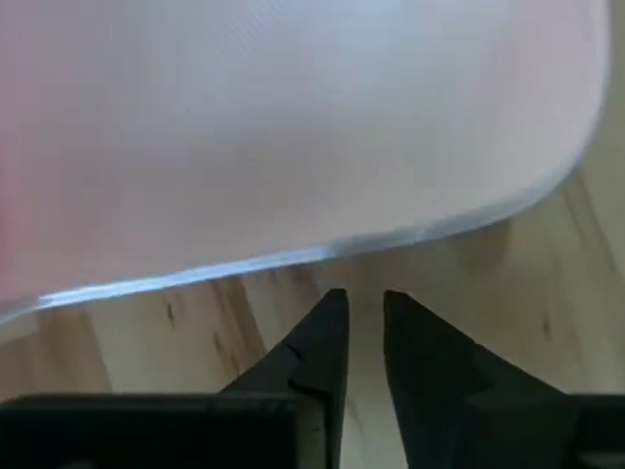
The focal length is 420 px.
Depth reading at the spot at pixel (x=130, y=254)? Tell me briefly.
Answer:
Somewhere near 0.113m.
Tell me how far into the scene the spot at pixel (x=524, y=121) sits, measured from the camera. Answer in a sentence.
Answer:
The camera is 0.107m from the spot at pixel (x=524, y=121).
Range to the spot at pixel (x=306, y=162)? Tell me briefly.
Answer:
0.110m or so.
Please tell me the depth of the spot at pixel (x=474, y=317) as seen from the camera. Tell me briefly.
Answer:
About 0.110m from the camera.
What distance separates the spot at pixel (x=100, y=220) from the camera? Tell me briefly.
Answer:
0.114m, roughly.
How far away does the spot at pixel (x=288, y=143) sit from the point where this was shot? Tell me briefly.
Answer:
Roughly 0.111m.
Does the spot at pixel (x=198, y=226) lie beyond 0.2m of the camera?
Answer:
No
